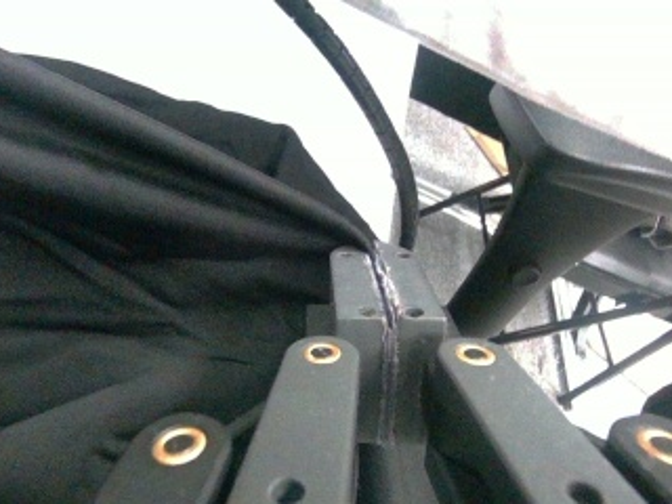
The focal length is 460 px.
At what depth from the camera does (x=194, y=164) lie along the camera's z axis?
16.2cm

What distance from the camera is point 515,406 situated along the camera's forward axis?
6.3 centimetres

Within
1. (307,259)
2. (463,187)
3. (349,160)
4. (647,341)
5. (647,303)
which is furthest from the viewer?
(463,187)

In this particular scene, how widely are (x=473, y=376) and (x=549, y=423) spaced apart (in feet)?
0.041

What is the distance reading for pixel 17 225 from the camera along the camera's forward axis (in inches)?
5.81

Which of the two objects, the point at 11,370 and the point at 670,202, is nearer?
the point at 11,370

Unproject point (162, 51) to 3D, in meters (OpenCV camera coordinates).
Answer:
(-0.093, -0.107, 0.241)

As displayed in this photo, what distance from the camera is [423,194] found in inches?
53.76

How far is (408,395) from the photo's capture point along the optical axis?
0.090 metres

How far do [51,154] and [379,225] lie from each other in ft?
0.477

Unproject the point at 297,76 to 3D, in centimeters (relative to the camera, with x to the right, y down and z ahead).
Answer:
(-2.4, -10.7, 27.8)

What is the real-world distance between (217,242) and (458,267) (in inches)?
43.45

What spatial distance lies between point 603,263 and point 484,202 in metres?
0.542

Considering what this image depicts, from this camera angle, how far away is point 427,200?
53.28 inches

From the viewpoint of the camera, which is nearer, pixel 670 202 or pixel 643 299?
pixel 670 202

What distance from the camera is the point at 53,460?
0.351 ft

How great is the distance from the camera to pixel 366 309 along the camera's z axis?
91 millimetres

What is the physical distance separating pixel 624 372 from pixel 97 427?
1142 mm

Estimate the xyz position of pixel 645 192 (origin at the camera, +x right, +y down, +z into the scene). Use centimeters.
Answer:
(18.7, -3.6, 27.5)

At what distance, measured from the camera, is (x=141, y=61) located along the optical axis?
0.756ft

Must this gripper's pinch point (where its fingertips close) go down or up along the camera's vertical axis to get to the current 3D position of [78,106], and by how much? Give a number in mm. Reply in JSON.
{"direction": "up", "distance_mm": 53}

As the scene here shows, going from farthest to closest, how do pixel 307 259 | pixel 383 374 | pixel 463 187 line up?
1. pixel 463 187
2. pixel 307 259
3. pixel 383 374

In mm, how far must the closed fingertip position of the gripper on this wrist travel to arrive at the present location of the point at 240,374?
73

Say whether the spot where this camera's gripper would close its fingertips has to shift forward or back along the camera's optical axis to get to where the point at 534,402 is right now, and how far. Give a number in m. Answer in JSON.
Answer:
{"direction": "back", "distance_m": 0.050}

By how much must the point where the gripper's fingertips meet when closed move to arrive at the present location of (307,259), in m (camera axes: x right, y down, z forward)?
(-0.019, -0.005, 0.064)

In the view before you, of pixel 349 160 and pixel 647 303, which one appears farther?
pixel 647 303

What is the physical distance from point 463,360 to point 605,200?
11.79 inches
